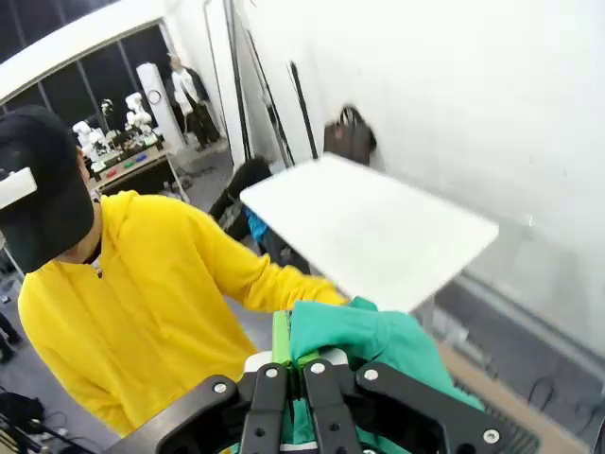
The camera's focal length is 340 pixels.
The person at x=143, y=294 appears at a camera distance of 0.59 m.
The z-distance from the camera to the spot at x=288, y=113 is 3.20 m.
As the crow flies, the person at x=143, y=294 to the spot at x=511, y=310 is 1.95 m.
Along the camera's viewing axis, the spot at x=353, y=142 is 2.25 m out.
